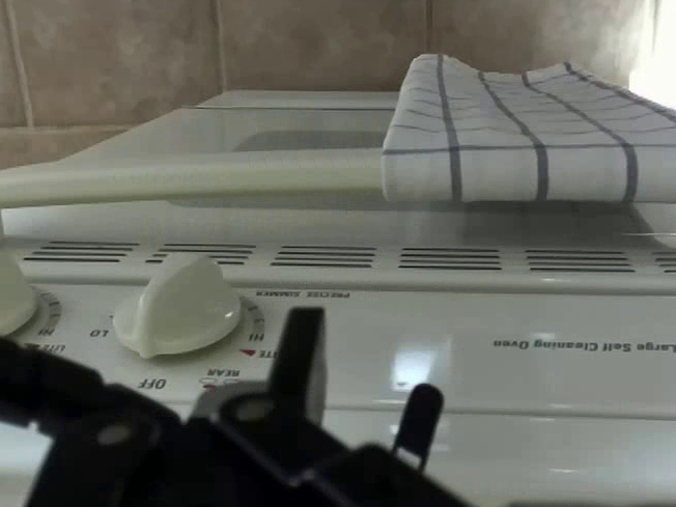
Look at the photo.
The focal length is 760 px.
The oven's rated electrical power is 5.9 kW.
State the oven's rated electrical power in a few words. 5.9 kW
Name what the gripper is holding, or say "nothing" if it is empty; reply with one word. Nothing
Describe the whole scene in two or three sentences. The photo shows the front of a white oven, seen upside down, with control knobs, rows of vent slots and a long handle. A white towel with dark grey lines hangs over the handle, and beige floor tiles are visible at the top. Black parts of a gripper fill the bottom of the view.
Work out how far the towel at column 557, row 136 is from the camera's viewpoint. (in metres) Tell me briefly. Depth: 0.362 m.
What is the distance between the oven handle at column 194, row 176 and the towel at column 557, row 136, measured point to point in metres? Tell me briefly. Around 0.174 m.
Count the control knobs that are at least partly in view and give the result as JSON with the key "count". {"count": 2}
